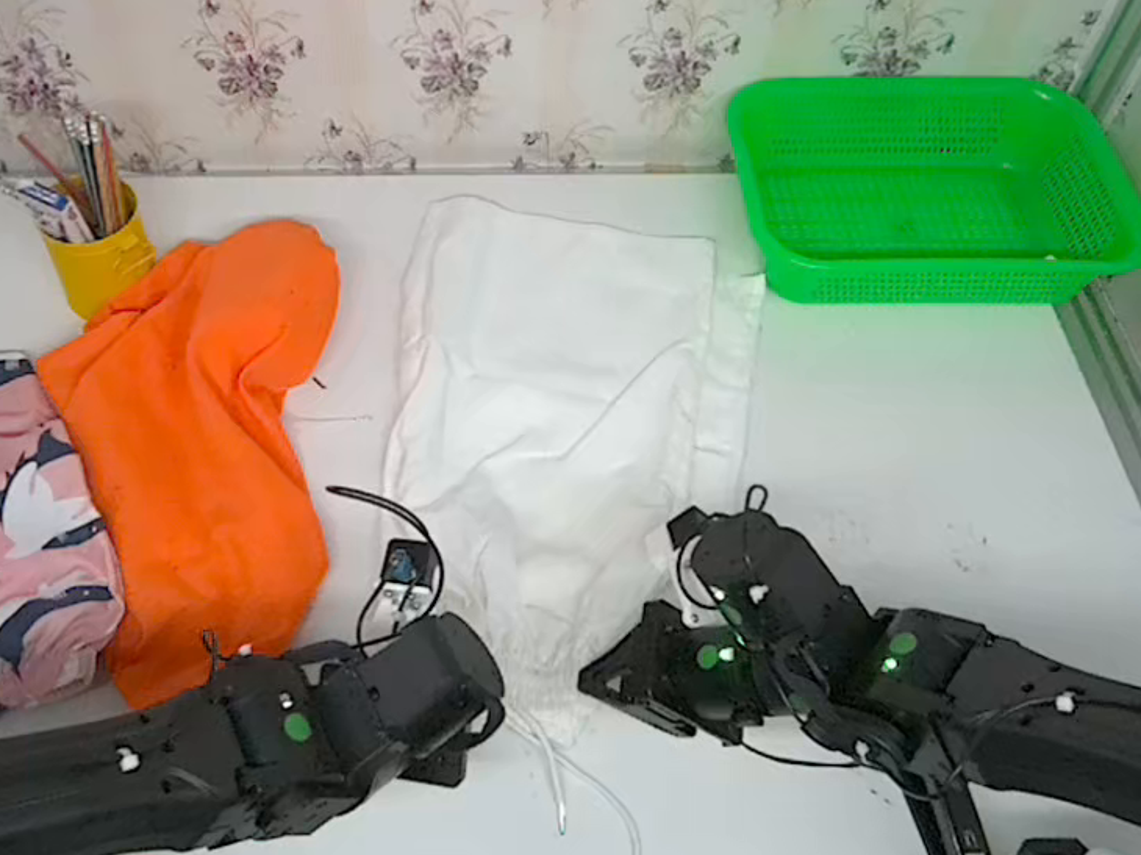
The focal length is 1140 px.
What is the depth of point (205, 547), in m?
0.92
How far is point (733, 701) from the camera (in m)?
0.70
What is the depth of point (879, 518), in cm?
97.2
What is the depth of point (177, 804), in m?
0.52
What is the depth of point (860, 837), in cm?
82.6
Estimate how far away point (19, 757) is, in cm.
49.8
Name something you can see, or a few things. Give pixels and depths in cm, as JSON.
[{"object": "yellow pencil cup", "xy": [96, 272], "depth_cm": 105.4}]
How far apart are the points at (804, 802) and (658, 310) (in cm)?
45.6
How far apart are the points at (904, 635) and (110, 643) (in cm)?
57.6
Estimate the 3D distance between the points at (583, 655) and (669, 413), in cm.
24.0
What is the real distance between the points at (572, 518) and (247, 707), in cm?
39.0
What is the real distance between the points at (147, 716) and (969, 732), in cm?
40.2
